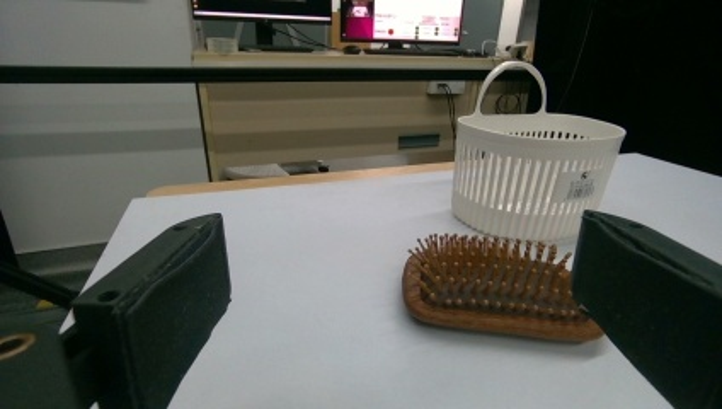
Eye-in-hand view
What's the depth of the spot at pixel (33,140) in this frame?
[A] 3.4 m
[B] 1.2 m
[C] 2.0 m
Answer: B
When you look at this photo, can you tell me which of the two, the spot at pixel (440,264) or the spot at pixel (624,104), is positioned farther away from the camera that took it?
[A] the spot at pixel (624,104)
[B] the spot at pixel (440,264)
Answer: A
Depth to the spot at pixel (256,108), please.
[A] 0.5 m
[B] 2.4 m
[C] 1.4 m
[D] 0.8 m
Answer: C
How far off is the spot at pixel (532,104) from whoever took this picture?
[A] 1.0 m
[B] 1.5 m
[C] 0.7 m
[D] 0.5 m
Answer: B
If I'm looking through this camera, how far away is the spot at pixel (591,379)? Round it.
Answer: 0.2 m
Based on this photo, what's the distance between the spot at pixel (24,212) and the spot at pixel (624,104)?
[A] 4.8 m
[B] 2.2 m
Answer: B
